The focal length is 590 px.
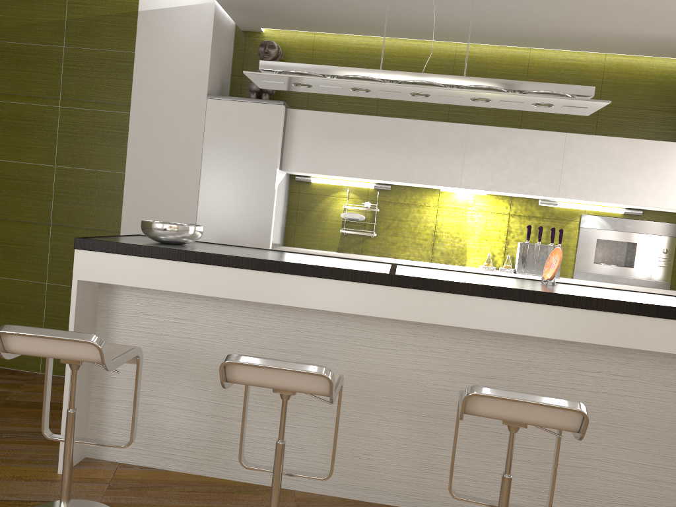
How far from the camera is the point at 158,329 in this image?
115 inches

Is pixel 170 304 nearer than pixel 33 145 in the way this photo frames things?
Yes

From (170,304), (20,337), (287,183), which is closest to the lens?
(20,337)

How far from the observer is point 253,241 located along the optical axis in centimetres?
401

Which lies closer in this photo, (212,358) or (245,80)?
(212,358)

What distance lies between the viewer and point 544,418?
1931mm

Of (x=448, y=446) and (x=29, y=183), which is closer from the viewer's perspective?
(x=448, y=446)

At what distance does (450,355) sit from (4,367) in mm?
3334

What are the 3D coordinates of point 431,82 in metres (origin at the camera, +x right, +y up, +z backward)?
(0.43, 0.79, -2.71)

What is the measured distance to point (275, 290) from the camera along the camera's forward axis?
2.63 m

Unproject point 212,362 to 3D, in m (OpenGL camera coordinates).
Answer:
(-0.62, -0.54, -2.89)

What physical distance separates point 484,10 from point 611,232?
1820 millimetres

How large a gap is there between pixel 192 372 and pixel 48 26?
2.79 meters

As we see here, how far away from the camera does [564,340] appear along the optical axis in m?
2.69

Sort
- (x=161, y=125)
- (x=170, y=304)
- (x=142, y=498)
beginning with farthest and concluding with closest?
(x=161, y=125) → (x=170, y=304) → (x=142, y=498)

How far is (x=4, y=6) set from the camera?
13.5 feet

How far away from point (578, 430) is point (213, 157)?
2925mm

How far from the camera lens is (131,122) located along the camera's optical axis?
4.06 metres

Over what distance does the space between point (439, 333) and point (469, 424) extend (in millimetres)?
453

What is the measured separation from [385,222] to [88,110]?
2247 millimetres

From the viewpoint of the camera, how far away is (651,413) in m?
2.67

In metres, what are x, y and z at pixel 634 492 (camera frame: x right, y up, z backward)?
(1.36, -1.10, -2.70)

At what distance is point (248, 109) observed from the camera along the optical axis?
3.96 m
